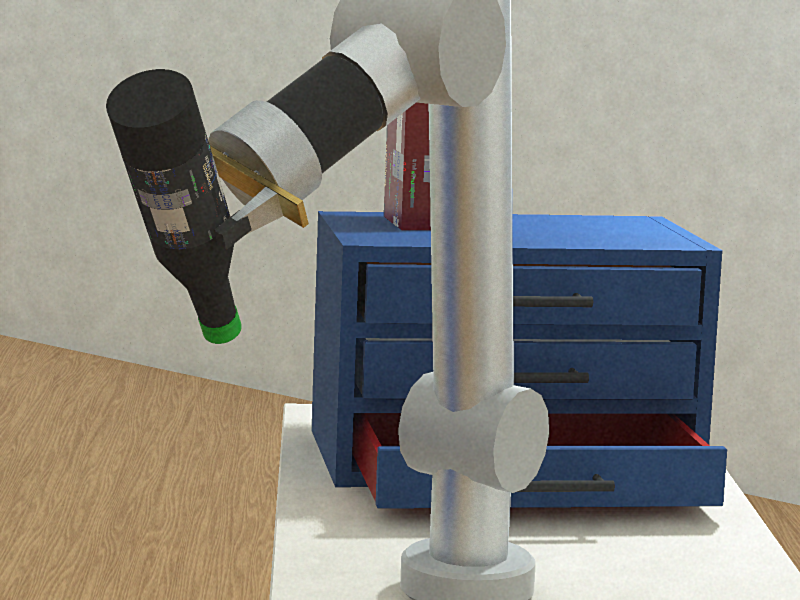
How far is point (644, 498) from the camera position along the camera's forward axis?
2094 millimetres

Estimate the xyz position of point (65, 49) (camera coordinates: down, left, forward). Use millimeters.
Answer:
(-709, 947, 5863)

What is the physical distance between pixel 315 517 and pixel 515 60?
119.46 inches

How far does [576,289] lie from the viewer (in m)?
2.174

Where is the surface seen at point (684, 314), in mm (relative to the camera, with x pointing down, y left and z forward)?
(15, -302, 2197)

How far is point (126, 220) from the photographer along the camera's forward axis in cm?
580.9

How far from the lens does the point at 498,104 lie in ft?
5.699

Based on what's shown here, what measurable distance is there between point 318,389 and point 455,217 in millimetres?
633

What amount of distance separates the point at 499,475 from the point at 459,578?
0.098 m

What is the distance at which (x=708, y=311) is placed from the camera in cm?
221.2

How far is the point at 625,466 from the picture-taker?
6.839 feet

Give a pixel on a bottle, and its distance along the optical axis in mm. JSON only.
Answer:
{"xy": [177, 190], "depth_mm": 1423}

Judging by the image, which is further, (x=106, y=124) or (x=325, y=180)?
(x=106, y=124)

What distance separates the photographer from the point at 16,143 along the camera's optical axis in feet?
19.777

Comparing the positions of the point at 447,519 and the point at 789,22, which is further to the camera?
the point at 789,22

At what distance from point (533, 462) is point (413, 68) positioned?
1.472 feet

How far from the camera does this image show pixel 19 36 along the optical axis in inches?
234.80

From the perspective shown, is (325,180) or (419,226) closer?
(419,226)
